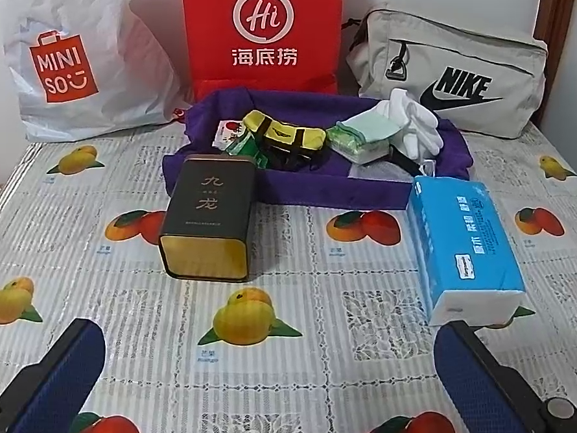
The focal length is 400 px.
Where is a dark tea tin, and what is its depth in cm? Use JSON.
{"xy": [209, 220], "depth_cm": 34.7}
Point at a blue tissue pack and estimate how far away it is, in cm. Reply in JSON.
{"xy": [465, 252], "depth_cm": 32.6}
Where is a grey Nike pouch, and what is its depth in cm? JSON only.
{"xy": [452, 77], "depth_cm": 54.7}
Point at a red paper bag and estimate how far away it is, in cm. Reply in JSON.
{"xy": [264, 19], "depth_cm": 51.8}
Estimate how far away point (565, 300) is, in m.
0.343
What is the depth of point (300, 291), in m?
0.369
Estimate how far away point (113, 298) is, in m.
0.356
